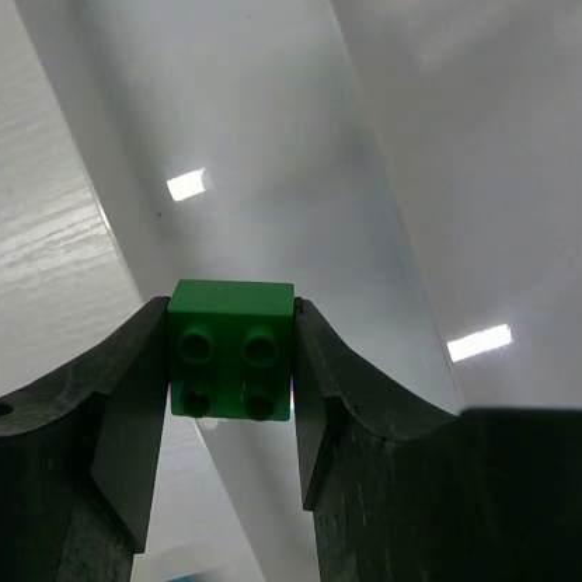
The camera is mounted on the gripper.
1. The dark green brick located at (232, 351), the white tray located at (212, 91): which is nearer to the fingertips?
dark green brick
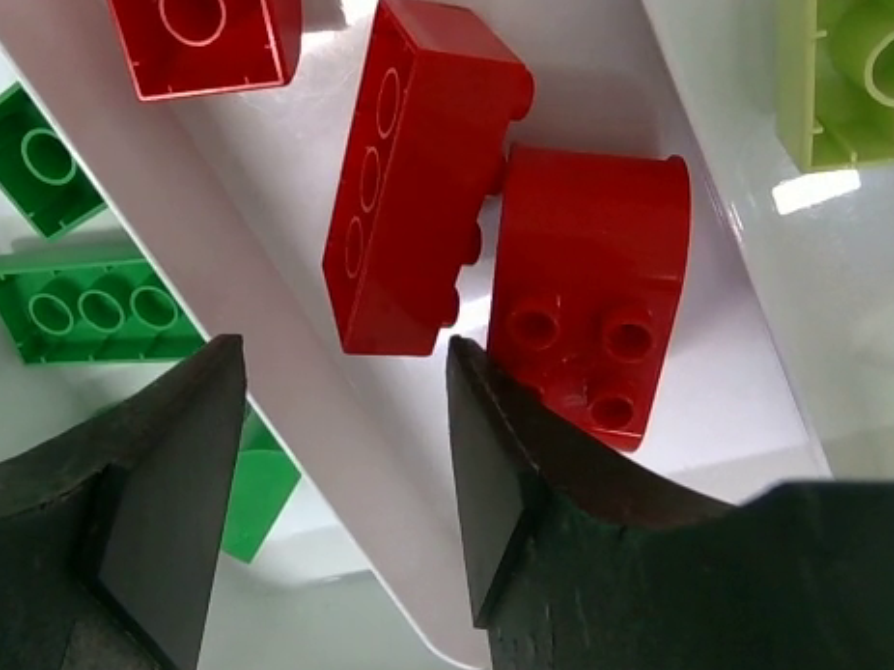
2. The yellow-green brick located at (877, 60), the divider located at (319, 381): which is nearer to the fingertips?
divider
